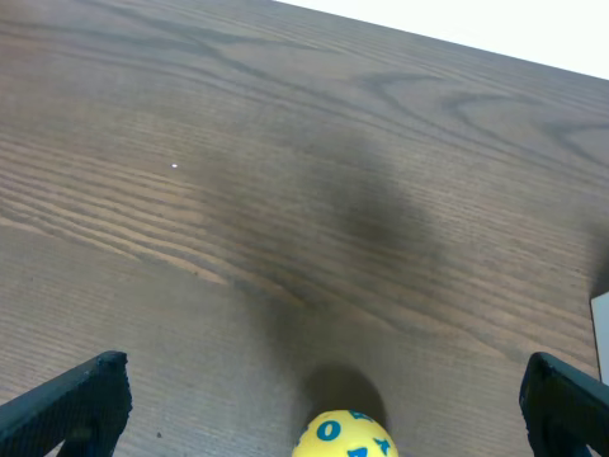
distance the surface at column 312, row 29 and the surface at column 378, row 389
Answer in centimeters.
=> 38.4 centimeters
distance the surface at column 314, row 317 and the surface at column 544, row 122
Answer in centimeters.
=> 32.3 centimeters
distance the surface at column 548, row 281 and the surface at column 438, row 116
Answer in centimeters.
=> 19.1 centimeters
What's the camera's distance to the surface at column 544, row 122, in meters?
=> 0.422 meters
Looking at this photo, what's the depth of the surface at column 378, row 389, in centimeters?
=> 29.6 centimeters
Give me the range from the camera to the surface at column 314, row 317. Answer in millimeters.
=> 317 millimeters
